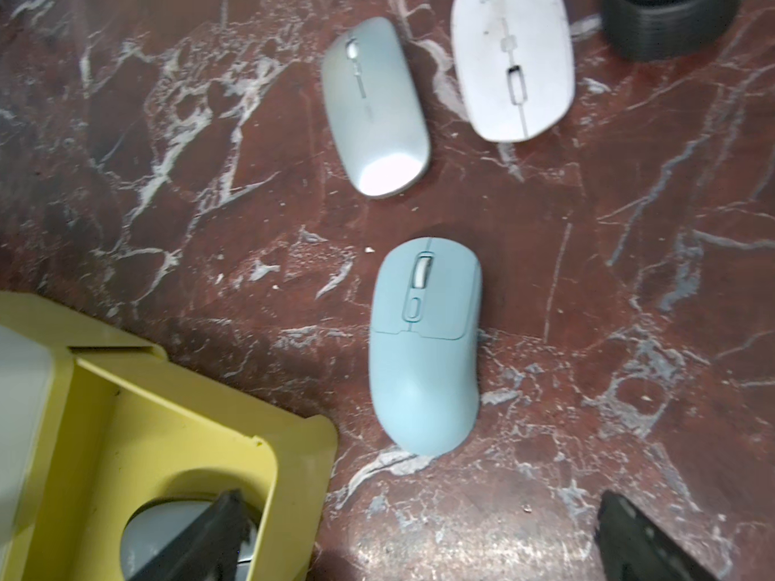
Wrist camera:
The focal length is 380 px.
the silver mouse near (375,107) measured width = 2.3 inches.
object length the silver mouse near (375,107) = 4.1 inches.
